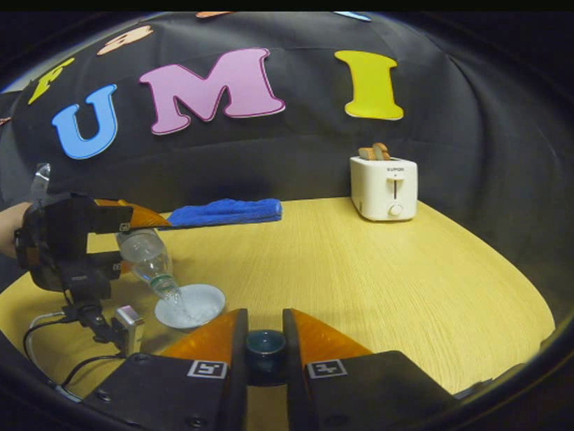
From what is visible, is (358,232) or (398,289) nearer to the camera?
(398,289)

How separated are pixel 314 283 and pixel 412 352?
7.25 inches

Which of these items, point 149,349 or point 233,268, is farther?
point 233,268

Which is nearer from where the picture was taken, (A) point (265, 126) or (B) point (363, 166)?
(B) point (363, 166)

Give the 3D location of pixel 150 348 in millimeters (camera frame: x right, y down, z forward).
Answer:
(-163, 182, 189)

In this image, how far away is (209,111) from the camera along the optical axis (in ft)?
1.767

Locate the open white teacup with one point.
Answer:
(190, 305)

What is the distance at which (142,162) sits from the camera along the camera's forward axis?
0.599 m

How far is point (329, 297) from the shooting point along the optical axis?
0.282 metres

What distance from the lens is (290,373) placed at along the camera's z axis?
0.066 m

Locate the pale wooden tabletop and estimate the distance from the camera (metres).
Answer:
(375, 275), 0.317 metres

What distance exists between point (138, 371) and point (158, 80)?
0.740 m

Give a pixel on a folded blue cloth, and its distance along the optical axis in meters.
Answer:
(224, 212), 0.609 meters

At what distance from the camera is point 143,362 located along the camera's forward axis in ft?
0.175

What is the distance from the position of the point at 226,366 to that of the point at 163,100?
70.9 cm

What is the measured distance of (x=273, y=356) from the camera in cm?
8.7

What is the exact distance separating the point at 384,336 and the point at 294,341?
0.558ft

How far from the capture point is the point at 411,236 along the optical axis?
424 mm

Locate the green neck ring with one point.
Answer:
(161, 278)

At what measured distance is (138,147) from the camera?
568mm

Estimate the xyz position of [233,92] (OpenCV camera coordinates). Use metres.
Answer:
(-0.135, -0.388, 0.516)

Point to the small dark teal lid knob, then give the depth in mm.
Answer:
(265, 343), 95 mm
